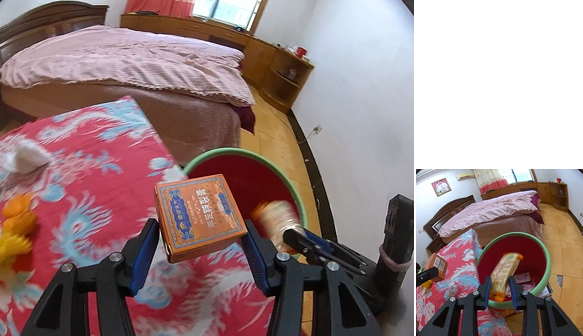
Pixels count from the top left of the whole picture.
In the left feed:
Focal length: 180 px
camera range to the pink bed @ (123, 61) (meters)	0.66
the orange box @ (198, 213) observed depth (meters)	0.10
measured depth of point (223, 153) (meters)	0.35
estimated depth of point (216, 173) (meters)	0.36
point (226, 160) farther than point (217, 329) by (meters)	0.23
